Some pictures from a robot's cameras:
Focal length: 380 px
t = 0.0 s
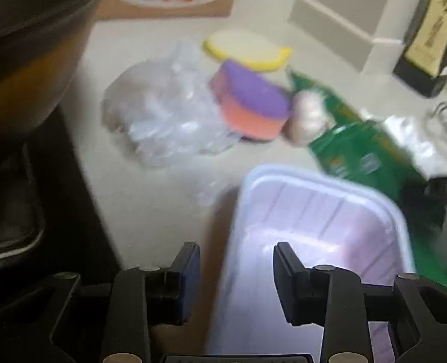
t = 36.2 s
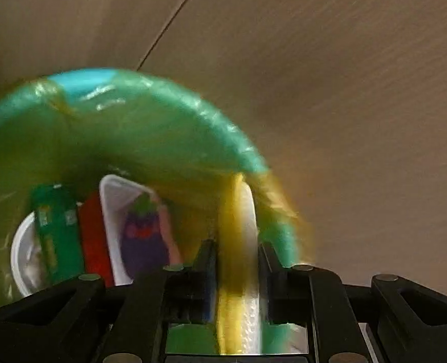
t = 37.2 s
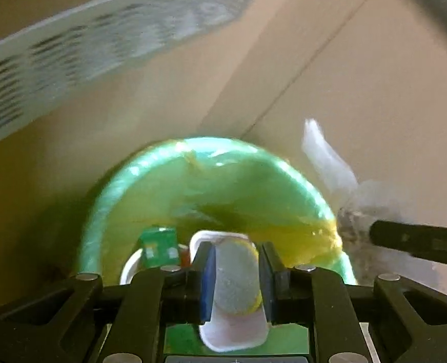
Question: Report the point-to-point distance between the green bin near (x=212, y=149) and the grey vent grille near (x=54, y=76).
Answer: 269 mm

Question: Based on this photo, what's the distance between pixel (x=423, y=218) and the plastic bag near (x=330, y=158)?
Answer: 131 mm

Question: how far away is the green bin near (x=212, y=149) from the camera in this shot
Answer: 437 mm

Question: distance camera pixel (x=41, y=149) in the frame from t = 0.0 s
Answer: 284 mm

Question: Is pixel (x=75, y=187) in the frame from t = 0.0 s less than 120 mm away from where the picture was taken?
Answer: no

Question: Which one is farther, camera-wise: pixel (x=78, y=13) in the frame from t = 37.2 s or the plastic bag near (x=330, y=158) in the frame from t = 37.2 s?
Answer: the plastic bag near (x=330, y=158) in the frame from t = 37.2 s

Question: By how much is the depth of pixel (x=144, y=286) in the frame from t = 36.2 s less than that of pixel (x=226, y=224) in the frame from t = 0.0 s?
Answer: 186 mm

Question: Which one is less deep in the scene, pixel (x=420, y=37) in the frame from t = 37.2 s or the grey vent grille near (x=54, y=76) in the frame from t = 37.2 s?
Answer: the grey vent grille near (x=54, y=76) in the frame from t = 37.2 s

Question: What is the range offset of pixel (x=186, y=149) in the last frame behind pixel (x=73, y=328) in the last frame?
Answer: 347 mm

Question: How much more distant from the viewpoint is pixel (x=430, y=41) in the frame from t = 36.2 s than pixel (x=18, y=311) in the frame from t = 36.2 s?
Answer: 115 mm

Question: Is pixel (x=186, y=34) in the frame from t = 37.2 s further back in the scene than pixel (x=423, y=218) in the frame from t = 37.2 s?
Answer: no

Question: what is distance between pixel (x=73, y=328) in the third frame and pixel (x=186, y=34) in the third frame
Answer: 229 mm

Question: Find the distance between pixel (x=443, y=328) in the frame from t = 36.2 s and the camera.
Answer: 66 mm

